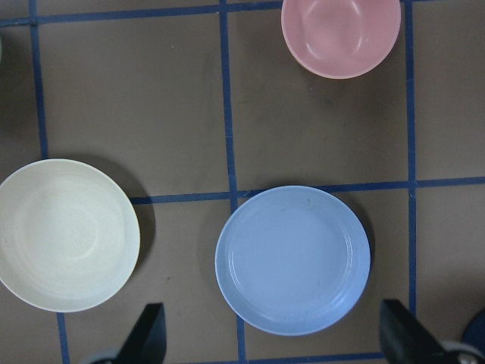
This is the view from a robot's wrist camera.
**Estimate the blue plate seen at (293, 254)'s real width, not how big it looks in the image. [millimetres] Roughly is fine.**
204

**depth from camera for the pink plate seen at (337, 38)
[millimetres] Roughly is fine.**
449

